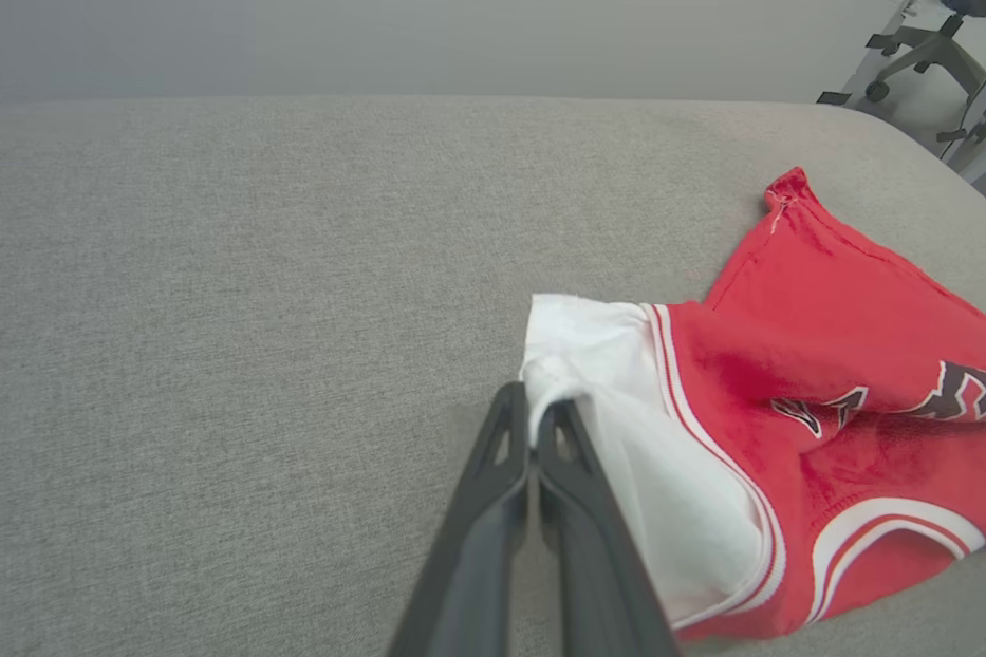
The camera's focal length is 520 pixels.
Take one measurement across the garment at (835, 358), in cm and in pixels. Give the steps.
True size ≈ 23.5 cm
Edge pixels: (766, 217), (940, 571)
Size in pixels = √((940 − 766)² + (571 − 217)²) = 394 px
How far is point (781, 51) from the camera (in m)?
0.660
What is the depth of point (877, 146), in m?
0.520
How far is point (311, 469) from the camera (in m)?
0.204
